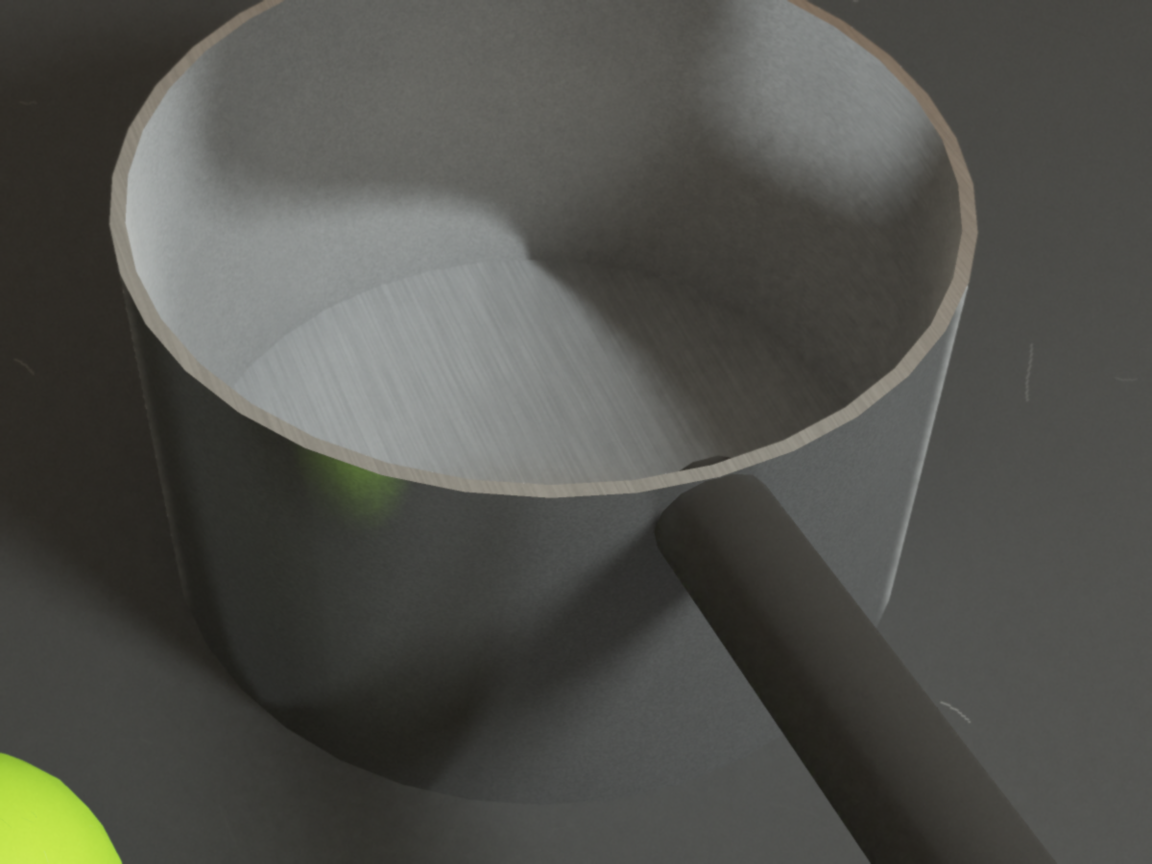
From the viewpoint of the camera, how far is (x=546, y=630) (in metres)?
0.40

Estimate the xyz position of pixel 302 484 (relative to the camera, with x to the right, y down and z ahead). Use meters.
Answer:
(-0.048, 0.009, 0.386)

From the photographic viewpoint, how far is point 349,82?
497mm

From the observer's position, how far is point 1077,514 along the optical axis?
50.2 cm

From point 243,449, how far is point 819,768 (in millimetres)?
123

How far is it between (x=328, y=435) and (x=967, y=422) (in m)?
0.15

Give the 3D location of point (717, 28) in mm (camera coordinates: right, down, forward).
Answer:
(32, -91, 491)

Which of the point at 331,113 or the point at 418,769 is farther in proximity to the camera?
the point at 331,113

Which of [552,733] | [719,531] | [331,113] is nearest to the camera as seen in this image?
[719,531]

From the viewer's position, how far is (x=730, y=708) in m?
0.43

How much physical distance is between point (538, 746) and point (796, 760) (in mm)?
59

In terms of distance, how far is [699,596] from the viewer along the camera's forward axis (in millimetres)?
367

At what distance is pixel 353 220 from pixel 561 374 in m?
0.06

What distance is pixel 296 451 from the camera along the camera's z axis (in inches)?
14.98

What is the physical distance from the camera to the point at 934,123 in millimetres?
447

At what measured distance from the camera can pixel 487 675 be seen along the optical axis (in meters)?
0.41

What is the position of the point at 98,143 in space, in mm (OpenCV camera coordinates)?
(-128, -77, 585)

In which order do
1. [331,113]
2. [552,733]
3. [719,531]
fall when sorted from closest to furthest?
[719,531], [552,733], [331,113]

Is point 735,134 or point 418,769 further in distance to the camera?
point 735,134

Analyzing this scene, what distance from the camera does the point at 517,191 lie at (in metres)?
0.54

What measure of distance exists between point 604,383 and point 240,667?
119mm

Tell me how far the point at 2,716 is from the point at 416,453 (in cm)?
11.1
